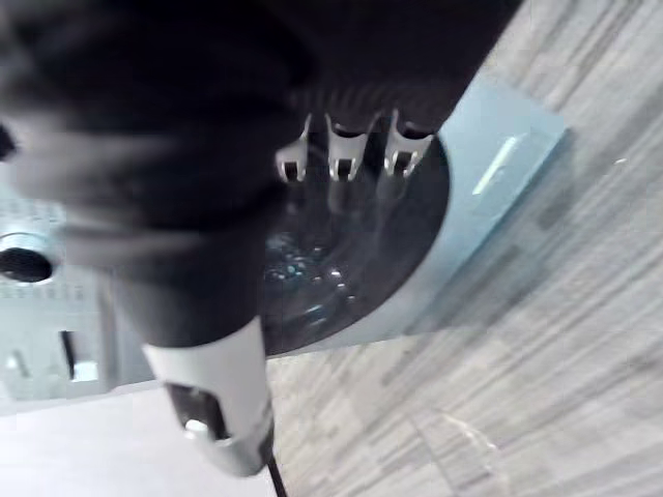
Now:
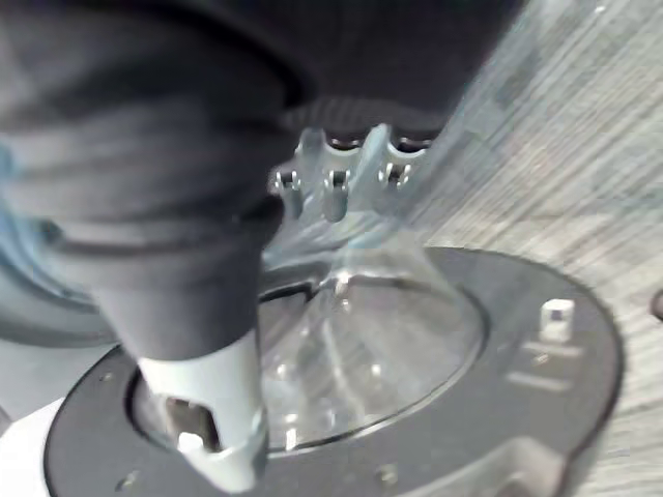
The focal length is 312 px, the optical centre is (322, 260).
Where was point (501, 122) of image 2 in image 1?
[518, 230]
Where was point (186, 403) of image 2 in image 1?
on the gripper
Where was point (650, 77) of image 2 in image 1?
[638, 201]
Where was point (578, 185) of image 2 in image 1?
[586, 288]
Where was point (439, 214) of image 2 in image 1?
[467, 302]
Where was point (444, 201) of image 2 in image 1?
[471, 290]
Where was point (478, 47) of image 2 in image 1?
on the gripper
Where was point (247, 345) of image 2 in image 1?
on the gripper
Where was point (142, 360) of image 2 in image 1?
on the gripper
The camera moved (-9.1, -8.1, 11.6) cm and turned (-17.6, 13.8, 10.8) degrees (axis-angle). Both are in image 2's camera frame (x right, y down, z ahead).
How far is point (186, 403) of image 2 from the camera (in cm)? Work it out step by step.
Same point in image 1: it moves with the camera, so can't triangulate
Depth by eye ≈ 6.2 cm
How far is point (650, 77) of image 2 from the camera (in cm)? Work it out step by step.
Same point in image 1: (638, 201)
Lens distortion: too large to triangulate
Depth by eye ≈ 36.7 cm
